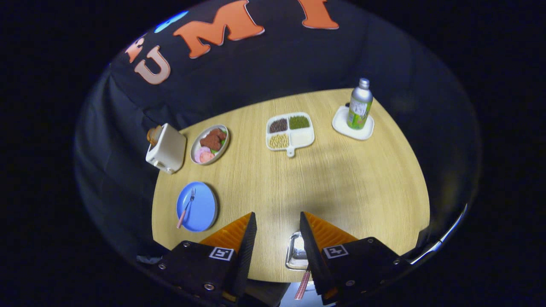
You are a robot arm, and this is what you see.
* **nearer to lens (the spot at pixel 244,238 / the spot at pixel 175,216):** the spot at pixel 244,238
* **the spot at pixel 312,224 distance from lens:** 4.4 inches
* **depth at the spot at pixel 226,203:** 15.4 inches
* **which farther the spot at pixel 228,130 or the spot at pixel 263,253:** the spot at pixel 228,130
